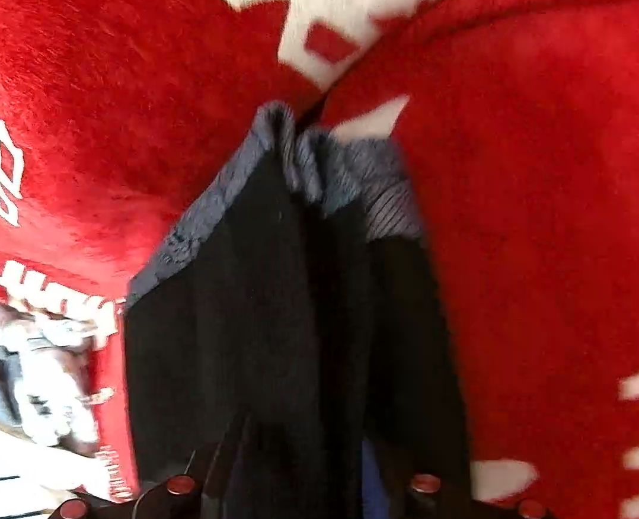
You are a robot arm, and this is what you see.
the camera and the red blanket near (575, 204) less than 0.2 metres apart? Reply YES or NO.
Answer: YES
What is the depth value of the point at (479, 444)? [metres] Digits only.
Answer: 0.144
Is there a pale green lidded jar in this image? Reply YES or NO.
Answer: NO
